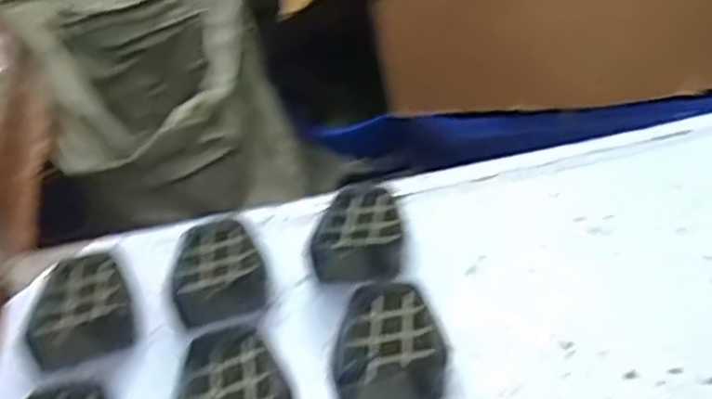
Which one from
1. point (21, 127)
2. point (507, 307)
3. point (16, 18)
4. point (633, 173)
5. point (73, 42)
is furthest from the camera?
point (73, 42)

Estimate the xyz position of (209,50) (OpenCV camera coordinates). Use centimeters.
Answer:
(-27.1, -27.6, 133.7)

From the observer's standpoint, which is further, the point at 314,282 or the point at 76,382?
the point at 314,282

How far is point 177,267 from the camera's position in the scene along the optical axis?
2.008 ft

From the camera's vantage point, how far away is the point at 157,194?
130.1 centimetres

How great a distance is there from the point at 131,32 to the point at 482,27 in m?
0.69

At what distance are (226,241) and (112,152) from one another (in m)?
0.75

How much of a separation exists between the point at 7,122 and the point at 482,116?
69.6cm

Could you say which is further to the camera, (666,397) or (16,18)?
(16,18)

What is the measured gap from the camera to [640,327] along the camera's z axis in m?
0.56

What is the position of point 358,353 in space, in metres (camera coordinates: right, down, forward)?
(0.002, 0.113, 0.532)

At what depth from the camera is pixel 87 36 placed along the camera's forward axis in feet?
4.46

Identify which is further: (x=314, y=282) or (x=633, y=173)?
(x=633, y=173)

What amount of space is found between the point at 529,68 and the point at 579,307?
0.62 meters

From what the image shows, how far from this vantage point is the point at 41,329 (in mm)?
553

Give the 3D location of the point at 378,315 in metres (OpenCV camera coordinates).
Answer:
(0.017, 0.088, 0.551)

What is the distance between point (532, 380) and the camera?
0.52 meters

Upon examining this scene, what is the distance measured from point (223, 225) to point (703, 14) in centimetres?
74.1

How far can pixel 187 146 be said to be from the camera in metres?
1.26

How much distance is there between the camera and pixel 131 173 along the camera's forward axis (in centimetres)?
126.1

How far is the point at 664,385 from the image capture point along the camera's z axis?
20.17 inches

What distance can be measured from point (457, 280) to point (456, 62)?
2.031 ft

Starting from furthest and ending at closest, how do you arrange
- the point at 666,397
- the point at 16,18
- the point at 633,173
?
the point at 16,18
the point at 633,173
the point at 666,397
